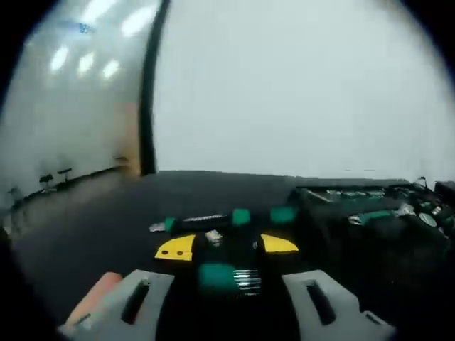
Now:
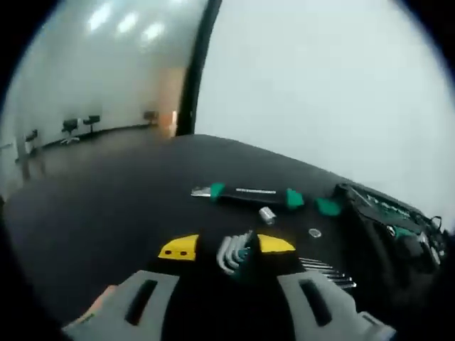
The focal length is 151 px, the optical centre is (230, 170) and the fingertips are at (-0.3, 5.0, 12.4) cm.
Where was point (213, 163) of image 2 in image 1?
[170, 198]
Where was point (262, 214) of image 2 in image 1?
[208, 237]
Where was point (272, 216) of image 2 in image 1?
[218, 237]
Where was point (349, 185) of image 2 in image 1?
[304, 187]
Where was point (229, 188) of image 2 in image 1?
[180, 220]
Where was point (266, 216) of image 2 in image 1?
[211, 238]
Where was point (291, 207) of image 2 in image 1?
[235, 226]
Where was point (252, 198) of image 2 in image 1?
[200, 225]
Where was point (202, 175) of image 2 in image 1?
[159, 211]
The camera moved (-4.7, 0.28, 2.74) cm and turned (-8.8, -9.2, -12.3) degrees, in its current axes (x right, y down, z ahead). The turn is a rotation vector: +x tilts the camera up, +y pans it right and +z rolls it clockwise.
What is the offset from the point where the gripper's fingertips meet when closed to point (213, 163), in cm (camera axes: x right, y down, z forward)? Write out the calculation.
Match in image 1: (170, 198)
Lens distortion: too large to triangulate
Estimated depth ≈ 29.3 cm
Right of the camera = (x - centre x) * depth / focal length = (213 - 230) * 29.3 / 151 = -3.3 cm
Down from the camera = (y - centre y) * depth / focal length = (163 - 170) * 29.3 / 151 = -1.4 cm
Offset = (right, down, depth) - fingertips = (-3.3, -1.4, 29.3) - (-0.3, 5.0, 12.4) = (-3.0, -6.4, 16.9) cm
Would the fingertips close on that exact spot? no
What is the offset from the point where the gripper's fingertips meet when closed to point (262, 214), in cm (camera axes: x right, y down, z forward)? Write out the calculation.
Match in image 1: (208, 237)
Lens distortion: too large to triangulate
Estimated depth ≈ 15.8 cm
Right of the camera ≈ 3.6 cm
Down from the camera ≈ 4.9 cm
Offset = (right, down, depth) - fingertips = (3.6, 4.9, 15.8) - (-0.3, 5.0, 12.4) = (3.9, -0.1, 3.4) cm
Would the fingertips close on that exact spot? no
